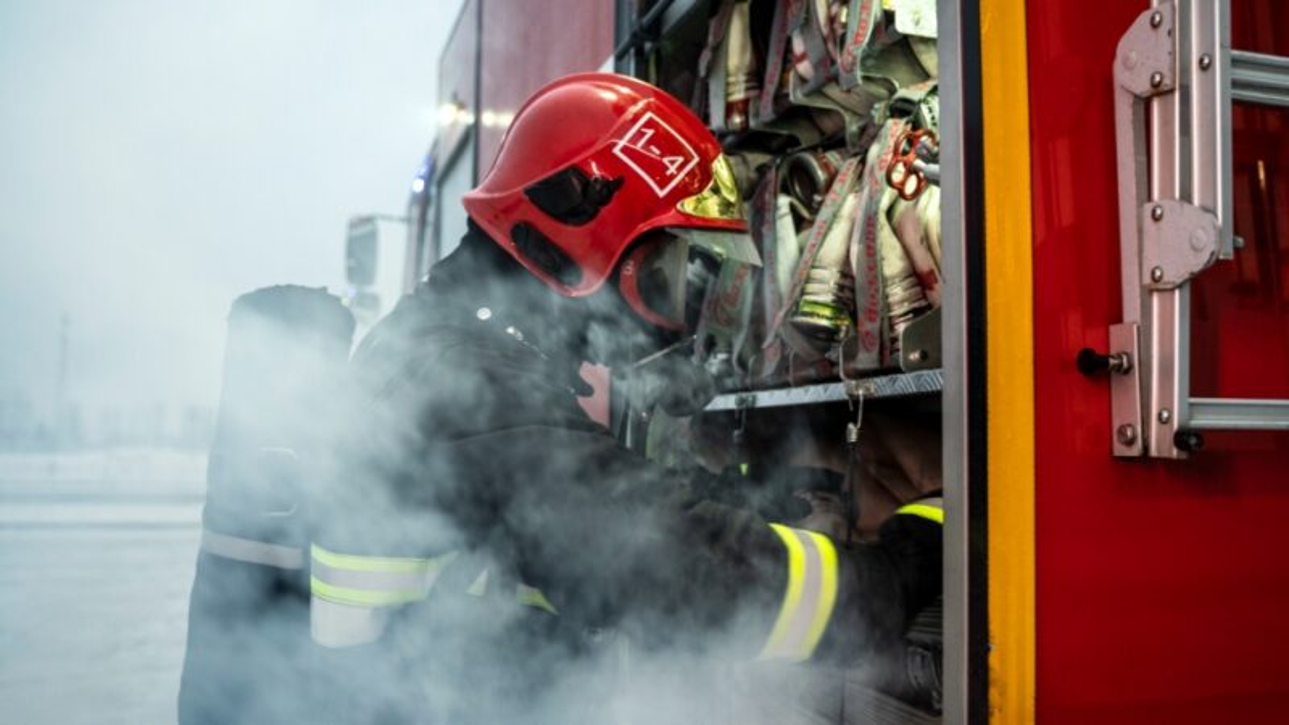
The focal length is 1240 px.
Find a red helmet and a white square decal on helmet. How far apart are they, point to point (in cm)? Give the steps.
Red helmet: at (601, 179), depth ≈ 137.9 cm
White square decal on helmet: at (656, 153), depth ≈ 140.5 cm
Difference across the image ≈ 7.0 cm
Depth difference = 140.5 − 137.9 = 2.6 cm
Total distance = √(difference across the image² + depth difference²) = √(7.0² + 2.6²) = 7.5 cm
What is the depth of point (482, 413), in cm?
116.9
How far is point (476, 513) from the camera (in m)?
1.19
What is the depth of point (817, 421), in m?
1.76
